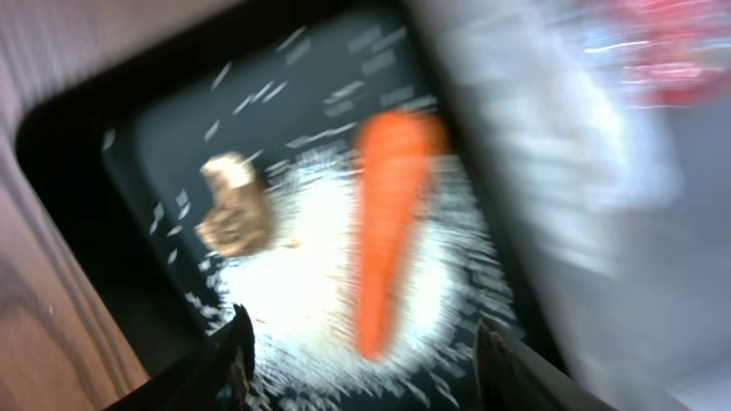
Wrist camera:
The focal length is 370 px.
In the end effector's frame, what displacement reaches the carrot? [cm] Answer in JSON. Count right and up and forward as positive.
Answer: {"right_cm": 1.6, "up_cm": 2.6, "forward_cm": 9.7}
